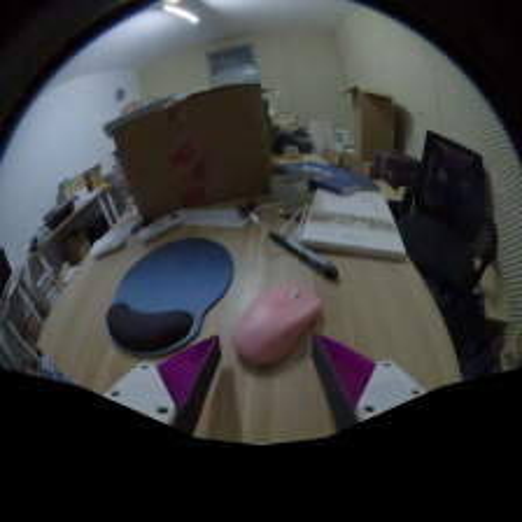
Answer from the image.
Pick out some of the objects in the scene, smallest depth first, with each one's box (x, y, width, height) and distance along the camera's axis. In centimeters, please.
pink computer mouse: [231, 284, 88, 80], 18.0 cm
black pen: [268, 231, 70, 49], 27.2 cm
blue mouse pad: [105, 238, 128, 119], 27.3 cm
white book: [301, 189, 104, 70], 33.3 cm
brown cardboard box: [114, 84, 156, 135], 43.6 cm
white remote control: [137, 210, 49, 32], 46.4 cm
blue book: [273, 161, 107, 35], 51.9 cm
brown cardboard box: [343, 86, 51, 75], 125.9 cm
brown cardboard box: [340, 151, 33, 28], 199.9 cm

